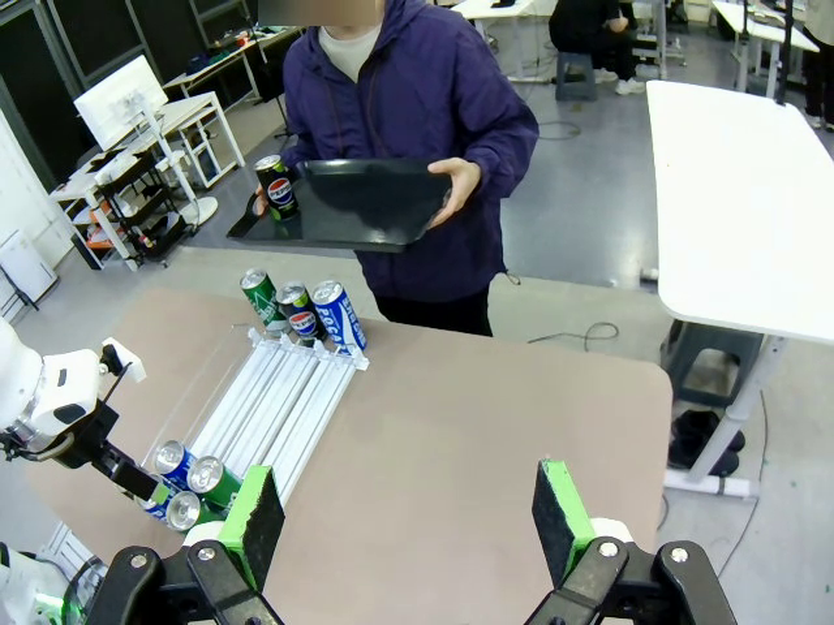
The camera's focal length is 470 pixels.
the blue can near (334, 309) breadth:
53 millimetres
the blue can near (334, 309) major axis length:
109 millimetres
camera depth of the blue can near (334, 309):
702 millimetres
viewer distance to the green can near (256, 283):
760 millimetres
